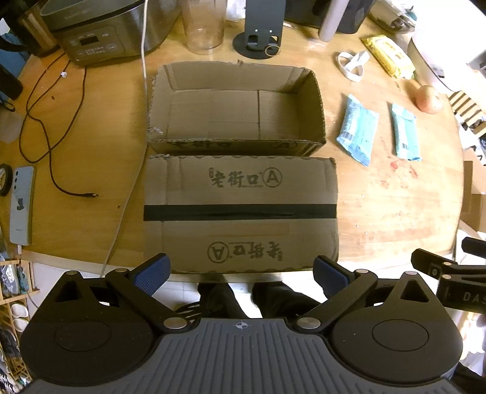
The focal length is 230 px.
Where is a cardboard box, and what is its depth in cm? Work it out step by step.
Pixel: (218, 214)
Endpoints: (240, 272), (241, 156)
Apparent size = sqrt((241 - 240)^2 + (272 - 156)^2) = 116 px
Physical size: about 12.7 cm
Distance = focal length * physical size / apparent size = 230 * 12.7 / 116 = 25.2 cm
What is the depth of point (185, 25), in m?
0.287
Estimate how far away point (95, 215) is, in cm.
30.6
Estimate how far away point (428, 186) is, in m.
0.372
